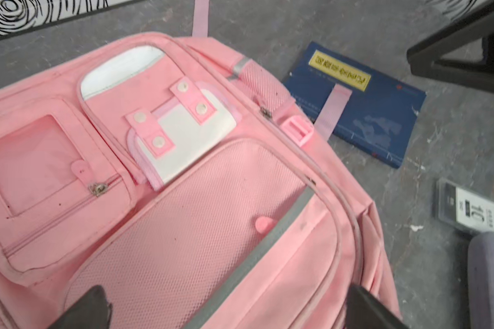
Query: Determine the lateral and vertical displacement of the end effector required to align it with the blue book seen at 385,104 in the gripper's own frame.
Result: 0.232 m right and 0.051 m down
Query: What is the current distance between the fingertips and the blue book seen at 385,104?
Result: roughly 0.398 m
